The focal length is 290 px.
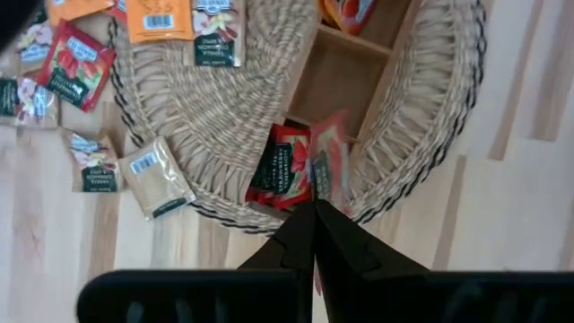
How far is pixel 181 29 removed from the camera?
0.944 ft

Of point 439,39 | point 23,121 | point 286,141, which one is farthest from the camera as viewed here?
point 23,121

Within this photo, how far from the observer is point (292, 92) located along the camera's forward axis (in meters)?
0.246

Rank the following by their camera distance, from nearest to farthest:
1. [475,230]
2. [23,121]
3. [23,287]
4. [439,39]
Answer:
[439,39] < [475,230] < [23,121] < [23,287]

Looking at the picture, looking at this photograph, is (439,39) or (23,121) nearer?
(439,39)

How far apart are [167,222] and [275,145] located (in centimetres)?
18.1

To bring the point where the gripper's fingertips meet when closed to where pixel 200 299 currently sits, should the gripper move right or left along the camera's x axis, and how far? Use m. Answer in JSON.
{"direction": "left", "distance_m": 0.021}

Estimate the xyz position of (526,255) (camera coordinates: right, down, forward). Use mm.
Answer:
(248, 95, 299)

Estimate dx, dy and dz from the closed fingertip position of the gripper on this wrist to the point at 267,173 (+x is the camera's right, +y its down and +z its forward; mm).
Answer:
(-26, -12, 118)

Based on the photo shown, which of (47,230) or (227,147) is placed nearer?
(227,147)

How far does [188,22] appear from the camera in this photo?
28.7 cm

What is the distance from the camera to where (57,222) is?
1.107 ft

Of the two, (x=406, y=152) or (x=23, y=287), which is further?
(x=23, y=287)

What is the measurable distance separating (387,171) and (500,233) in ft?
0.445

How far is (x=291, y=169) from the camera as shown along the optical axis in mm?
244

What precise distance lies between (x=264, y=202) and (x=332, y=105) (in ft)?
0.391

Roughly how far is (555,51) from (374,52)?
0.184 meters

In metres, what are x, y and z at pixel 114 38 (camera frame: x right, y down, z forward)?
(-0.185, -0.134, 0.305)

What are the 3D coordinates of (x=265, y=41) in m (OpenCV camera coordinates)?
(-0.023, -0.123, 0.291)

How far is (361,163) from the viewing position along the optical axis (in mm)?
299

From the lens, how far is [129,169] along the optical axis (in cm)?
31.3

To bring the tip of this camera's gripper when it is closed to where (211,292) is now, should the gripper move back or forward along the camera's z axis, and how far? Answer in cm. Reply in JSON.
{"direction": "back", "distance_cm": 7.5}

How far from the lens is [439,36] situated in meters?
0.277

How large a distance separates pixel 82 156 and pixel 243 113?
187mm

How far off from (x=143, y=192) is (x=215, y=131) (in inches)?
4.17

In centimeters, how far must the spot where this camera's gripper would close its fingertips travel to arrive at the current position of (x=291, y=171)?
13.6

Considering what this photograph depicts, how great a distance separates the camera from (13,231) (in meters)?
0.343
